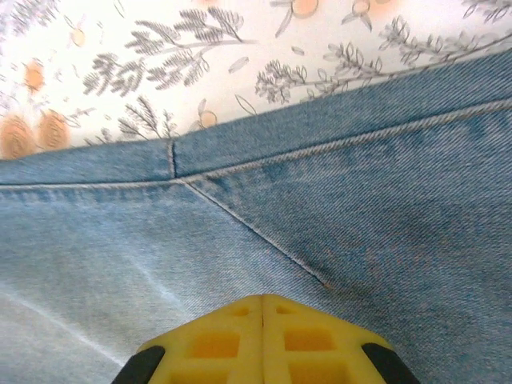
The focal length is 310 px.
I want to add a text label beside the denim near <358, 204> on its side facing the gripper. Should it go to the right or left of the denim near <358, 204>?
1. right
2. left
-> 2
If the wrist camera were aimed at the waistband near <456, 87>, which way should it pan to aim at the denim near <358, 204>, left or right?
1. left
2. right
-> 1
